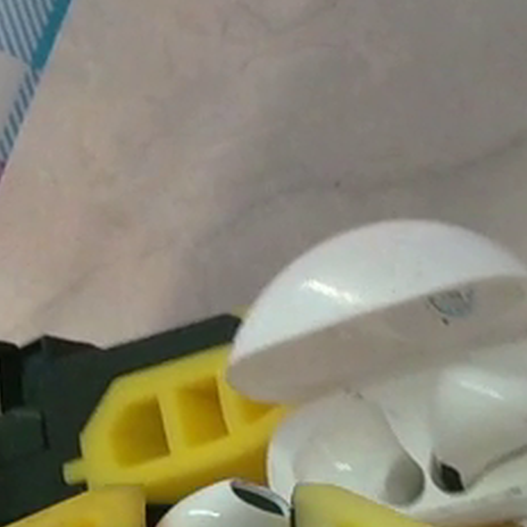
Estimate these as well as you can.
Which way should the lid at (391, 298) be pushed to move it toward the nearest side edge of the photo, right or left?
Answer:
right
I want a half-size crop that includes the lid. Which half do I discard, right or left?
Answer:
left
